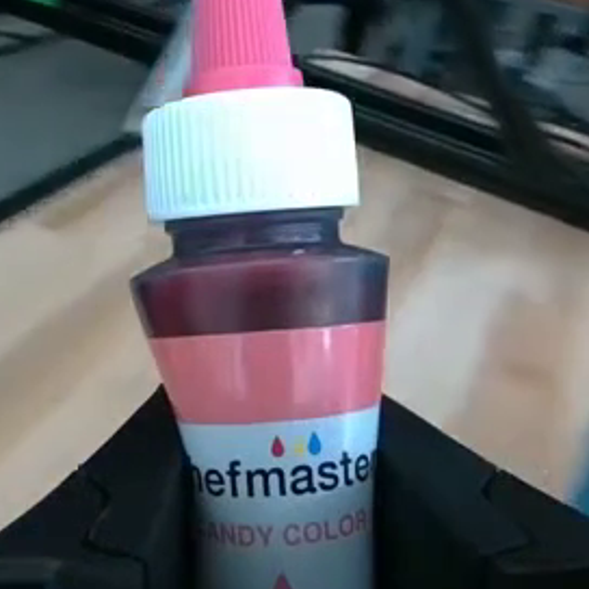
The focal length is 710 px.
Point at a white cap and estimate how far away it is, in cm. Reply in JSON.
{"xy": [252, 146], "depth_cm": 7.8}
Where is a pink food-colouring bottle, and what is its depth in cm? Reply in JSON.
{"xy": [263, 304], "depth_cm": 7.6}
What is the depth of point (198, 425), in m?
0.081
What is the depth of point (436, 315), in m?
0.359
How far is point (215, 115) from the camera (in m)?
0.079
